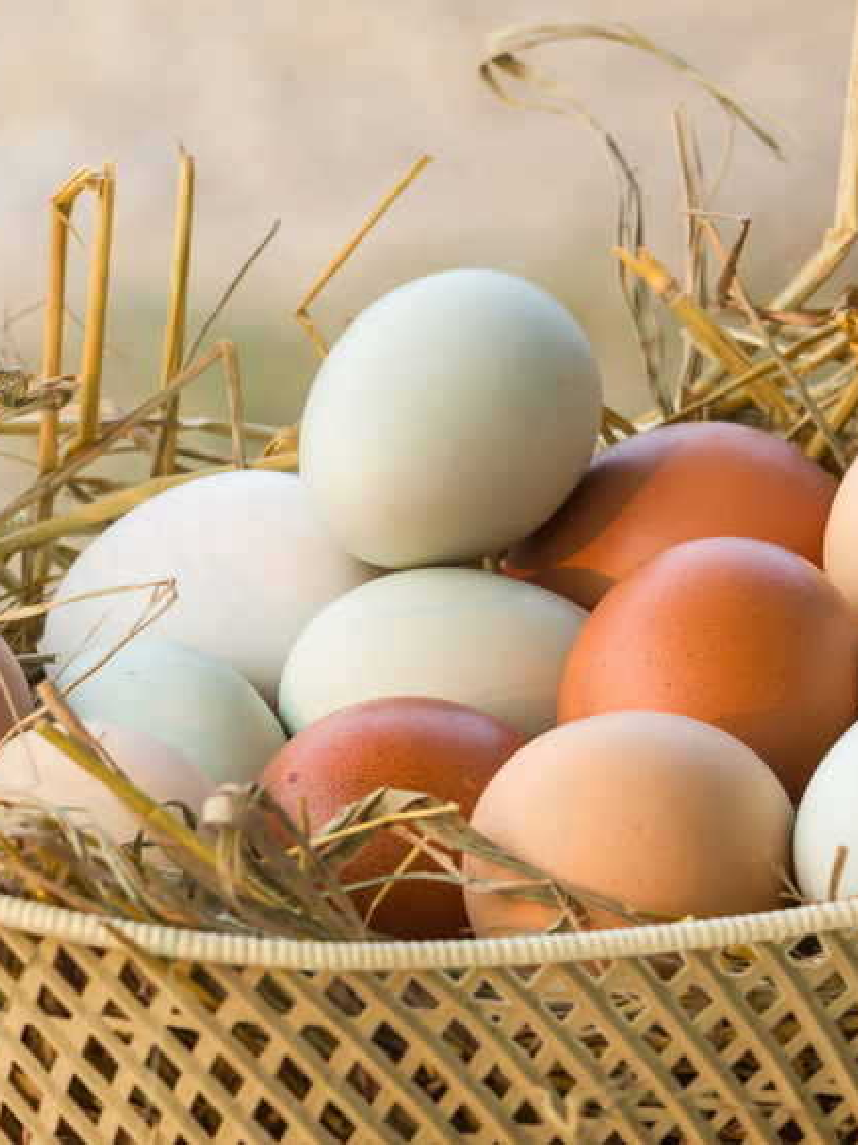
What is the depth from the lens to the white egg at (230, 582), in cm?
124.8
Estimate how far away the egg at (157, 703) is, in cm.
120.4
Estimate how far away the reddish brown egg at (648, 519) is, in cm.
123.5
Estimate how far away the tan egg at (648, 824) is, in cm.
114.3
